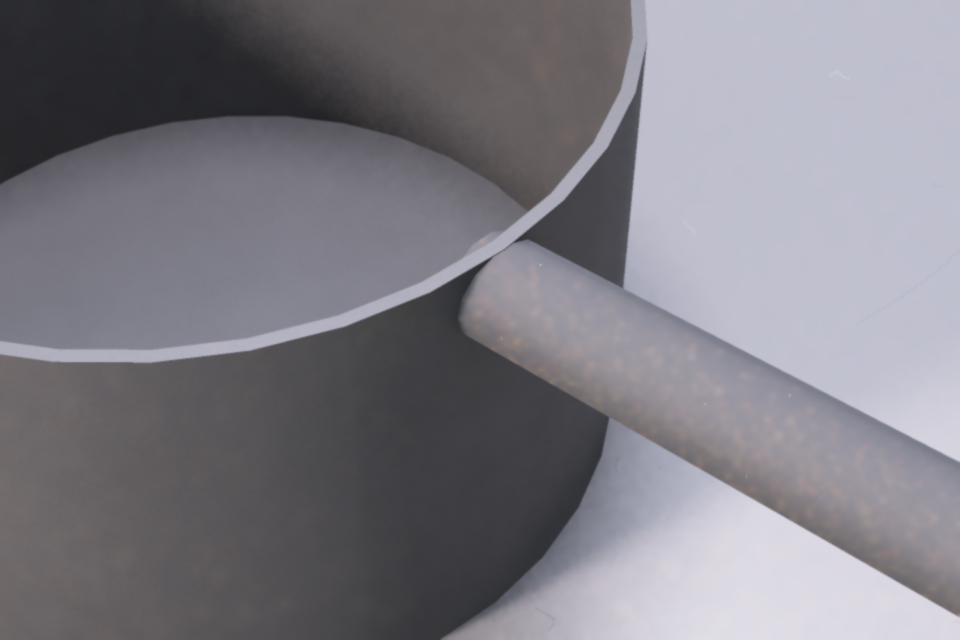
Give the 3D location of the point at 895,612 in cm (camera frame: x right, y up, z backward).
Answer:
(9.4, -6.6, -46.5)

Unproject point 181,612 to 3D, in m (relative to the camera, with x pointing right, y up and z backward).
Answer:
(-0.061, -0.060, -0.423)

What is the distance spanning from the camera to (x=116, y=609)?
422 millimetres

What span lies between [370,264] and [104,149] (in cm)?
8.8

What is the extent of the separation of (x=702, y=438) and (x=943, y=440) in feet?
0.559

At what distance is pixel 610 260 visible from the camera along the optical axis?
0.437m

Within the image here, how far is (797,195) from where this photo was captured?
22.01 inches

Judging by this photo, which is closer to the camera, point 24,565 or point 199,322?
point 24,565

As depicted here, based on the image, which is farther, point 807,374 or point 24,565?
point 807,374

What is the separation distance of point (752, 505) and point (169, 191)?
0.597ft

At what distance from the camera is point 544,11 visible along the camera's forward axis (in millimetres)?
499

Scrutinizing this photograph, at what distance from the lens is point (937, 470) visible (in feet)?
1.058

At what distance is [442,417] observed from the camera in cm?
40.4

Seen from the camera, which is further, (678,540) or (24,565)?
(678,540)

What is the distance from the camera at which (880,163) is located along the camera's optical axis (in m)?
0.567

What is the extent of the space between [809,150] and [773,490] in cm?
24.9

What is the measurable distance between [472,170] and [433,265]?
0.038m

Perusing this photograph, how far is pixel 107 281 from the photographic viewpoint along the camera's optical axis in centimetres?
53.3

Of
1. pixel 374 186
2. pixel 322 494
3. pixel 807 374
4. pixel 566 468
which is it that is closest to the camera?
pixel 322 494

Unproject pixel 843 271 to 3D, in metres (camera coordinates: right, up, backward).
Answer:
(0.095, 0.013, -0.539)

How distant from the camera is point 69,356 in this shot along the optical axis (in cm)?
36.5

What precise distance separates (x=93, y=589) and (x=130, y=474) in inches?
1.63

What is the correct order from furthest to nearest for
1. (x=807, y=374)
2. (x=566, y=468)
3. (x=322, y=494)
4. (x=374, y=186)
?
(x=374, y=186), (x=807, y=374), (x=566, y=468), (x=322, y=494)
